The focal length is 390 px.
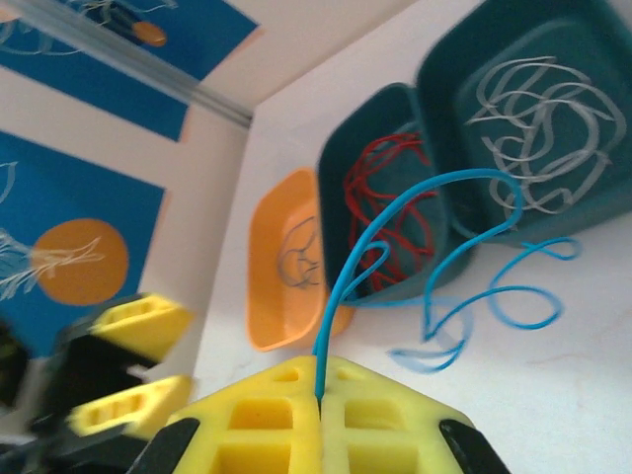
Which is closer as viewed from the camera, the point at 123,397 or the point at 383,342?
the point at 123,397

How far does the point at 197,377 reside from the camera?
0.75 metres

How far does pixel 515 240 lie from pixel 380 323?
0.19 metres

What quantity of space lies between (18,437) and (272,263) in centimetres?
40.0

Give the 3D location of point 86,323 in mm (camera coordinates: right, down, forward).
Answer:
(-158, 60, 268)

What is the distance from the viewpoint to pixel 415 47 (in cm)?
53.4

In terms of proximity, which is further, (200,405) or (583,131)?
(583,131)

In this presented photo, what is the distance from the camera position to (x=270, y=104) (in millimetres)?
853

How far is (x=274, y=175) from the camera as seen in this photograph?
74.1 cm

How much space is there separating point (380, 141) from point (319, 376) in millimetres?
469

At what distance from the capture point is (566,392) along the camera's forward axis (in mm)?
289

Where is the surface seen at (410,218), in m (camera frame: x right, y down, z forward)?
(0.111, -0.021, 0.448)

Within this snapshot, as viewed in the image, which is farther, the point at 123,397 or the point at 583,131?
the point at 583,131

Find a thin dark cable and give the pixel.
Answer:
(297, 252)

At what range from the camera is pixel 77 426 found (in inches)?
8.35

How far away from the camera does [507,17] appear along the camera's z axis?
0.38m

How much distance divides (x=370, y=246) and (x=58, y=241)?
574mm

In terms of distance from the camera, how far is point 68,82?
2.388 feet
